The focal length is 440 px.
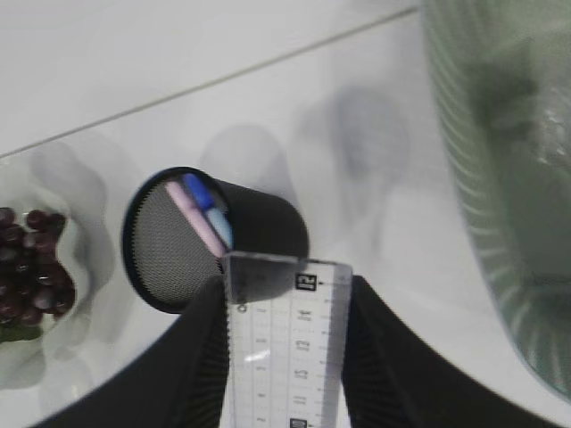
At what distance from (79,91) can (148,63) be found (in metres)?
0.094

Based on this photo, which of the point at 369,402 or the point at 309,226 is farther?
the point at 309,226

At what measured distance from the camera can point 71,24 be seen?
472 millimetres

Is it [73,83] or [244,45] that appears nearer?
[244,45]

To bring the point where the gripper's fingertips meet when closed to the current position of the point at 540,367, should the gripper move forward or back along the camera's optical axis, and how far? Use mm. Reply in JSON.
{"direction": "forward", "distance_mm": 54}

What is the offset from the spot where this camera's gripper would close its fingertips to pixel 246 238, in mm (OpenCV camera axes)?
(-21, -2, 120)

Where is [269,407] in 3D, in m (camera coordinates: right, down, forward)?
(-0.005, 0.059, 0.124)

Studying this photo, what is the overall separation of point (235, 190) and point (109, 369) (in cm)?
24.4

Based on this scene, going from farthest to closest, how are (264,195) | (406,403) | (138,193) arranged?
(264,195), (138,193), (406,403)

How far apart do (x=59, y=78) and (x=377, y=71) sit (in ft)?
1.152

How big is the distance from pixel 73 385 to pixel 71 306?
80 millimetres

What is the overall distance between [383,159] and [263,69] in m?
0.126

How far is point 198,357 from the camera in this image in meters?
0.079

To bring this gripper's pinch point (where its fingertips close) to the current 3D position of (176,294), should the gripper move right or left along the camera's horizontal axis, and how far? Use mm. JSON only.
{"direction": "left", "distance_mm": 65}

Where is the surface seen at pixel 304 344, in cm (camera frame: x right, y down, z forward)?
(0.4, 3.8, 11.1)

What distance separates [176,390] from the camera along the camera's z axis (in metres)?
0.069

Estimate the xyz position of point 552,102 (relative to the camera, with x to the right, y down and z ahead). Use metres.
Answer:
(0.152, -0.054, 0.254)

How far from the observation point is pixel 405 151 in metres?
0.295

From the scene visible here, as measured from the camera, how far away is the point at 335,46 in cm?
32.6

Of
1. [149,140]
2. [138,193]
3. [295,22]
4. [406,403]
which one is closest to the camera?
[406,403]

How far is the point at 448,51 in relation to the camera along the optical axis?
230 mm

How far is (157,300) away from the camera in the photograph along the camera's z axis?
0.254m

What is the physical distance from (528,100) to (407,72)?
7.8 centimetres

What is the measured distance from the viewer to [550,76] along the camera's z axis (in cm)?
25.4

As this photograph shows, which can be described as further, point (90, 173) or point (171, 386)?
point (90, 173)

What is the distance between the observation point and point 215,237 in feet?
0.773

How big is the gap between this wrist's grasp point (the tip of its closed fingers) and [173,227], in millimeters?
154
